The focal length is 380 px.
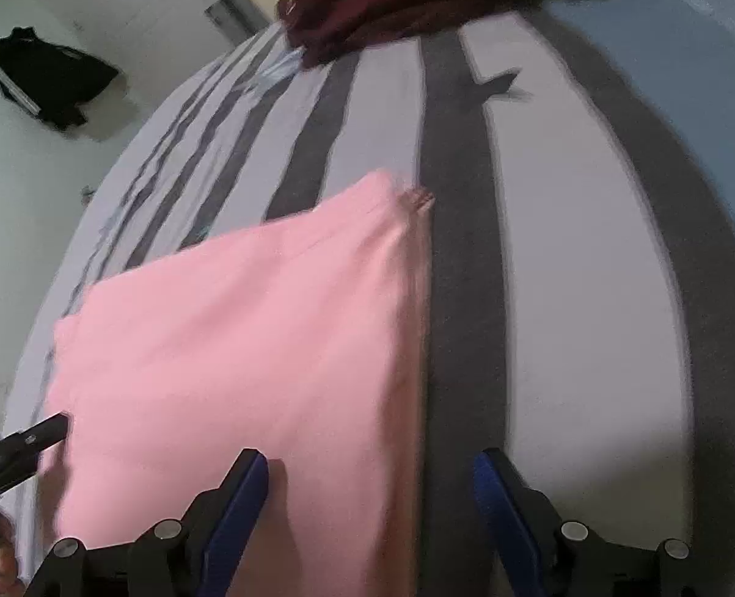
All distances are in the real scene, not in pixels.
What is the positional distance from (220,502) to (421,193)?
17.0 centimetres

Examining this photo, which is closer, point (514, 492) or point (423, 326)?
point (514, 492)

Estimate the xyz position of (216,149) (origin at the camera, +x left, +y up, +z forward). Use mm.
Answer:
(173, 178, 392)

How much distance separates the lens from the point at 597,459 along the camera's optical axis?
3.88 inches

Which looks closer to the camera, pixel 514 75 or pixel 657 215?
pixel 657 215

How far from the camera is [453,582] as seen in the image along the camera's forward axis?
0.310 feet

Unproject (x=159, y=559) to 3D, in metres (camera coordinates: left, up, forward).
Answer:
(0.045, -0.053, 0.056)

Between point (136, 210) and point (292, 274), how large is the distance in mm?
399

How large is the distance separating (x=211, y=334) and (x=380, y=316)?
0.09 meters

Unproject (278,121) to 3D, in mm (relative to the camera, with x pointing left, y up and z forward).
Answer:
(89, 182, 347)

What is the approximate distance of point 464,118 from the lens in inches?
8.64

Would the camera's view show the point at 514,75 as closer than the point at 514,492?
No

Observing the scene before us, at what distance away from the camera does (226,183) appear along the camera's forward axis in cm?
32.1

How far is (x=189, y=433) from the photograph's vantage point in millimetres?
155

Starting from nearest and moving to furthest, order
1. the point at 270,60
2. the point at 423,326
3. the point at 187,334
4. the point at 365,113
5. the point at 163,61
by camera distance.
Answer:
the point at 423,326 < the point at 187,334 < the point at 365,113 < the point at 270,60 < the point at 163,61

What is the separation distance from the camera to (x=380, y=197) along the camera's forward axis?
18.7 cm

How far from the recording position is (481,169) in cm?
18.8

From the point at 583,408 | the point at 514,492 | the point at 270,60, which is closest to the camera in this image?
the point at 514,492

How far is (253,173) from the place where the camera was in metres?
0.30

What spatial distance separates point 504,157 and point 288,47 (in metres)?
0.55

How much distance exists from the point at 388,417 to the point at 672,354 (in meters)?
0.11

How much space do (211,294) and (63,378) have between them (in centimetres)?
19.3

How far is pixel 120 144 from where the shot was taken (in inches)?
77.16
